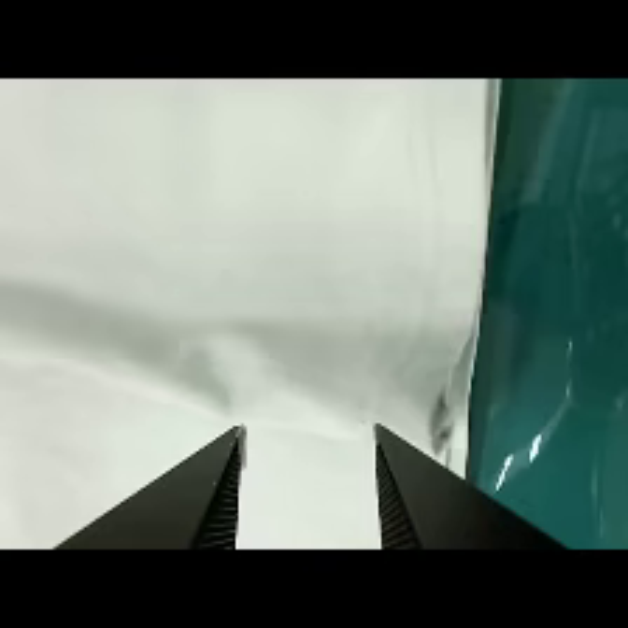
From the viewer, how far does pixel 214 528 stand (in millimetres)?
135

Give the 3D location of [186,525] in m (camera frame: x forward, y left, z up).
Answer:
(0.117, 0.016, -0.032)

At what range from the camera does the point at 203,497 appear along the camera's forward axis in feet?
0.414

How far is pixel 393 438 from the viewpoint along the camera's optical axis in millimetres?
160

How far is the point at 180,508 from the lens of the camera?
0.119m

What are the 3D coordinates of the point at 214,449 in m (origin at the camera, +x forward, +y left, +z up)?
(0.150, 0.014, -0.024)

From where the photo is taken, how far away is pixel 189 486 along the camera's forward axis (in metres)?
0.129

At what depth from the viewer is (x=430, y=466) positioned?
140 millimetres

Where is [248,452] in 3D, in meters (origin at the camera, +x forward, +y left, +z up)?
(0.266, 0.010, -0.043)

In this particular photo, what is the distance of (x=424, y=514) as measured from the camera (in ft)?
0.401

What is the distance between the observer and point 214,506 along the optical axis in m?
0.133

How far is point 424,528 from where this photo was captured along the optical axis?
0.121 metres
